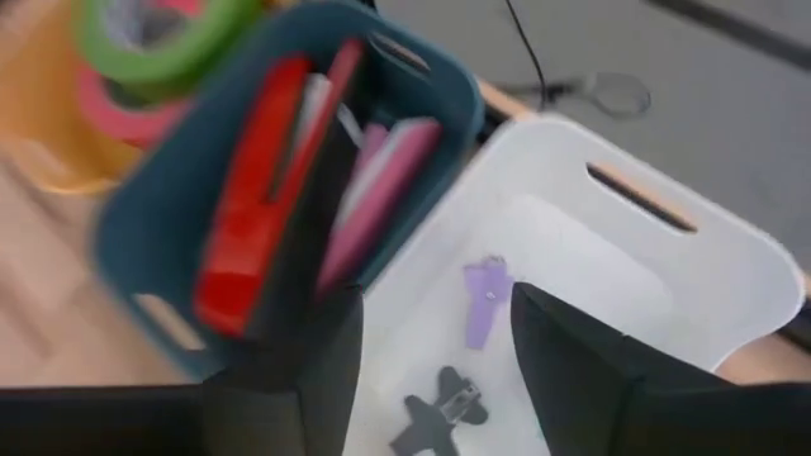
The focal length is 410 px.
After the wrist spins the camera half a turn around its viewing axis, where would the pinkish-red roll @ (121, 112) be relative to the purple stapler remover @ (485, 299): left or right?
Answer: right
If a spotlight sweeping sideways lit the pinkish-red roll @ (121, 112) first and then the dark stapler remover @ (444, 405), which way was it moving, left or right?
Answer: right
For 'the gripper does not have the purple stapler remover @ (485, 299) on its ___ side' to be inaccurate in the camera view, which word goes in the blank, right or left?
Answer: right
